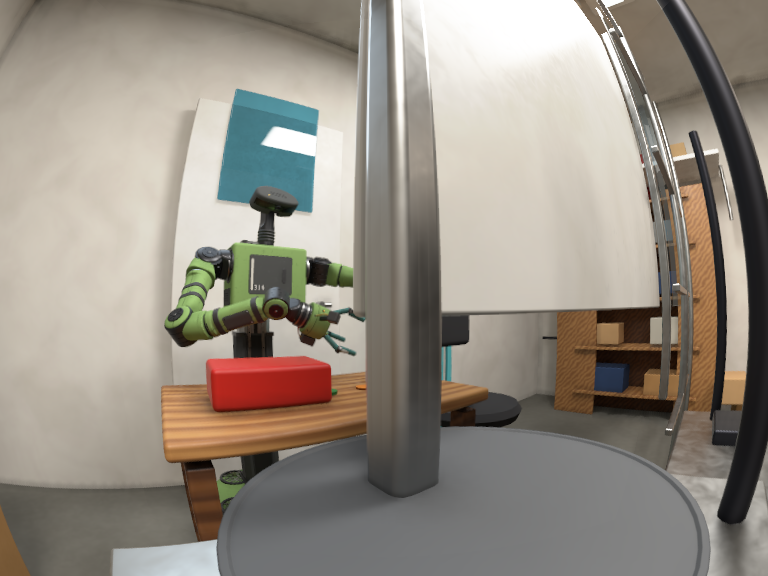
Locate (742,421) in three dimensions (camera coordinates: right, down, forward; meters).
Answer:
(0.356, 0.133, 0.185)

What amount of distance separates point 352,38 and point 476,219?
2.583 meters

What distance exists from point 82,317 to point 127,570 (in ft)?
5.315

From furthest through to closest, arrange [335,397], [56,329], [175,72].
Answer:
1. [175,72]
2. [56,329]
3. [335,397]

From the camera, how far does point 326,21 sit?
1.910m

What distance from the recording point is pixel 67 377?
112.0 centimetres

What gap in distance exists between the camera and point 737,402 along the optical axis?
1262 mm

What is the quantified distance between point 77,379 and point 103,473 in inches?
20.10

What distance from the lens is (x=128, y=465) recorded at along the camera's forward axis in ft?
4.103

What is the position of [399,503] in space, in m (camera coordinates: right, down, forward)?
(0.009, 0.128, 0.175)

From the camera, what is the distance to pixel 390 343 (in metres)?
0.192

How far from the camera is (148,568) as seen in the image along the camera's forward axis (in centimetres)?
17.7

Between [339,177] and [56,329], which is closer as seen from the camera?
[56,329]

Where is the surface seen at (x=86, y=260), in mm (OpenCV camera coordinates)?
(-1458, -135, 1228)

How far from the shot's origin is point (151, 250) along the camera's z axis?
56.90 inches

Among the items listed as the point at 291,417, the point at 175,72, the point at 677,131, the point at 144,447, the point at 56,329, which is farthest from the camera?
the point at 677,131

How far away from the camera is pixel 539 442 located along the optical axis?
9.97 inches

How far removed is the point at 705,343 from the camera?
1771 millimetres

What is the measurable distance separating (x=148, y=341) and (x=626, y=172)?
6.941 feet

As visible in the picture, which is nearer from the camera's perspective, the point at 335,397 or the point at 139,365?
the point at 335,397

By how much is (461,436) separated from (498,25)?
0.589 metres

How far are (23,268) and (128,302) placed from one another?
2.094ft

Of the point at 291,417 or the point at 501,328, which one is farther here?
the point at 501,328
